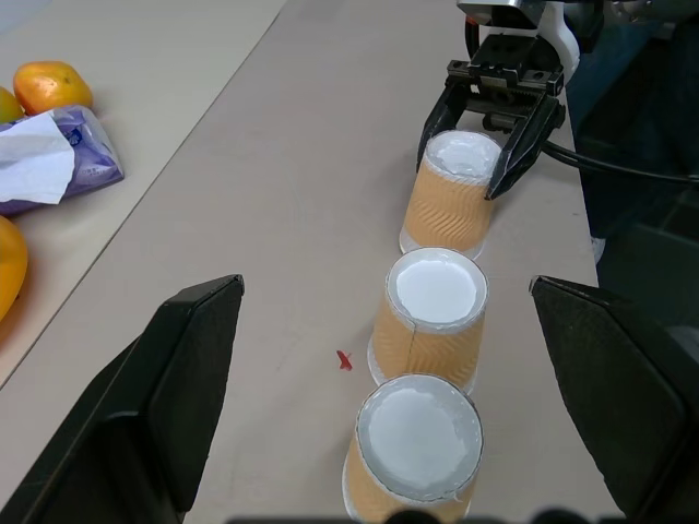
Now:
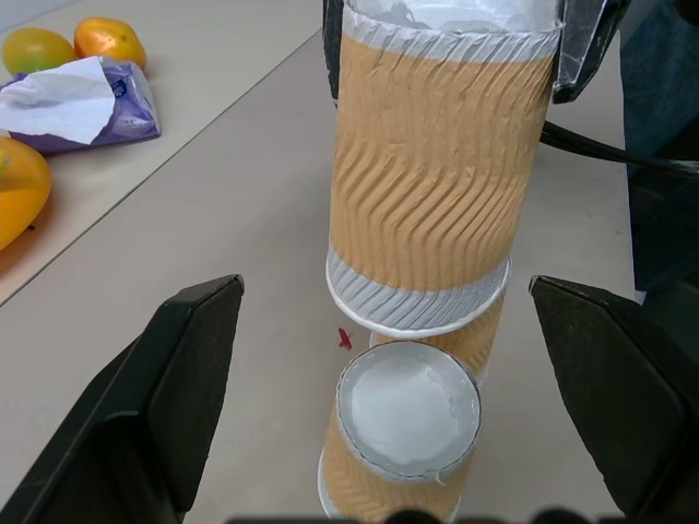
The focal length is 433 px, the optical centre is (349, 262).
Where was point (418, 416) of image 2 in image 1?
[430, 442]
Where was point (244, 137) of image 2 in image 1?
[208, 166]
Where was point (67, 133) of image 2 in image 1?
[32, 195]
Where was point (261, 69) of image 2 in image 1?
[211, 89]
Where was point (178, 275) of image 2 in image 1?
hidden
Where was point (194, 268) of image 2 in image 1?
hidden
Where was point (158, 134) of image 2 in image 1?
[122, 177]
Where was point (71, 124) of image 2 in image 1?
[34, 185]
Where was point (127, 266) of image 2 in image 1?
[122, 321]
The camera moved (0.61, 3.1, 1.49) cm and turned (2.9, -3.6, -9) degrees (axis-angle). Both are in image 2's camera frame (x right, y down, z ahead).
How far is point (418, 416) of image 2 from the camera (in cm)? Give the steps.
Same point in image 1: (430, 442)
Lens distortion: small
Without the rotation = (430, 442) rotated by (-2.9, 3.6, 9) degrees = (429, 484)
Shift in y = 484 - 416 = 68 px
Pixels from centre = 484 - 262 = 222 px
Depth = (focal length · move down - pixels from centre · move ahead) / shift = (433 · 3.1 - 222 · 1.49) / 68 = (1342.3 - 330.78) / 68 = 1011.52 / 68 = 14.9 cm
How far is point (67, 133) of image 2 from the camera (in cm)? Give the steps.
Same point in image 1: (32, 195)
Lens distortion: small
Without the rotation = (32, 195) rotated by (-2.9, 3.6, 9) degrees = (86, 175)
Shift in y = 175 - 133 = 42 px
Pixels from centre = 175 - 262 = -87 px
Depth = (focal length · move down - pixels from centre · move ahead) / shift = (433 · 3.1 - (-87) · 1.49) / 42 = (1342.3 - (-129.63)) / 42 = 1471.93 / 42 = 35.0 cm
